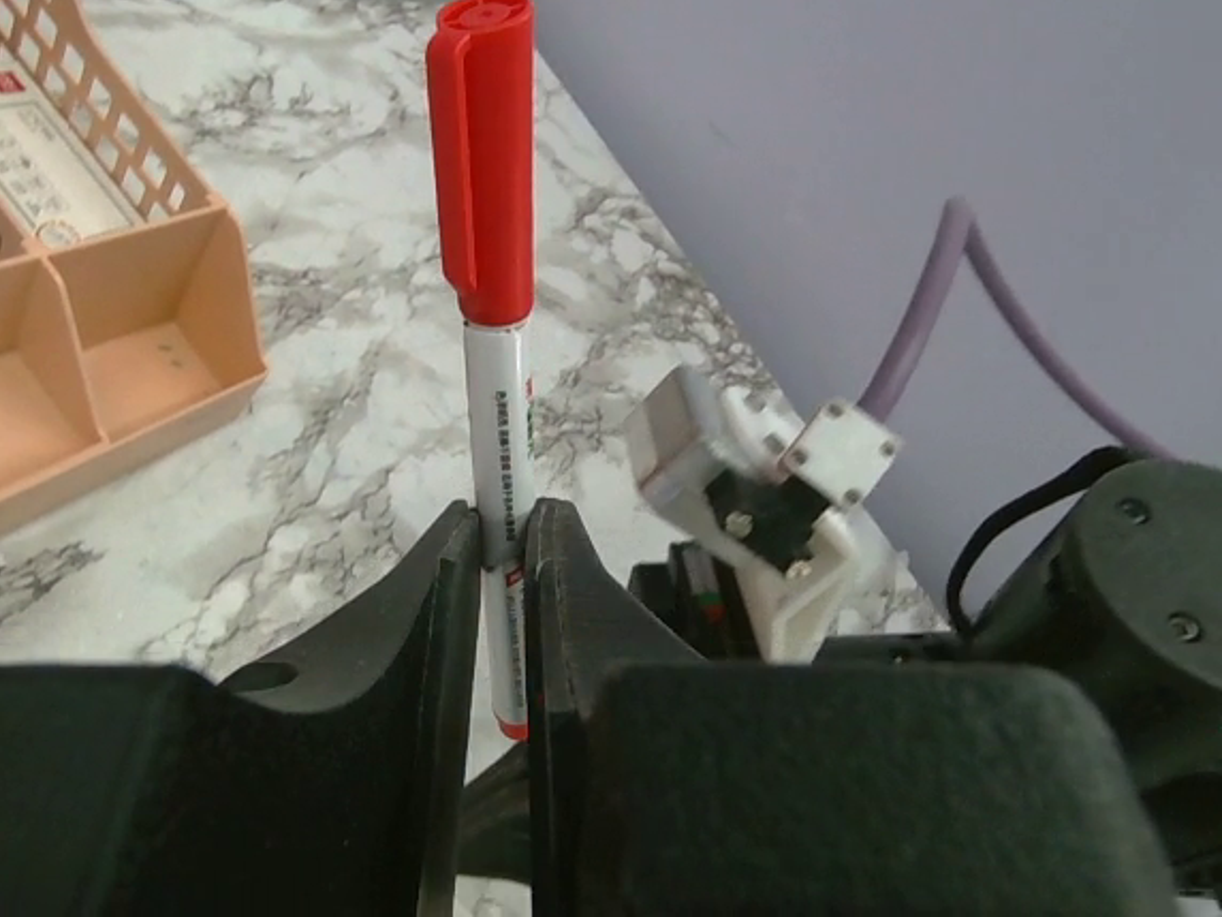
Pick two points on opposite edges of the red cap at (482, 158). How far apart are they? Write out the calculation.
Physical size: about 1.2 cm
Opposite edges: (434, 158), (533, 158)
Apparent size = 533 - 434 = 99 px
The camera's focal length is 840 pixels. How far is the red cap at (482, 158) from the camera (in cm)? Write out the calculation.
Distance = focal length * physical size / apparent size = 840 * 1.2 / 99 = 10.2 cm
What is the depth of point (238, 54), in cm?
54.3
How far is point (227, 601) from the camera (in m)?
0.37
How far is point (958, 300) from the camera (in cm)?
66.9
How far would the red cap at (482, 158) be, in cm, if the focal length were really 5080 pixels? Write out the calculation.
Distance = focal length * physical size / apparent size = 5080 * 1.2 / 99 = 61.6 cm
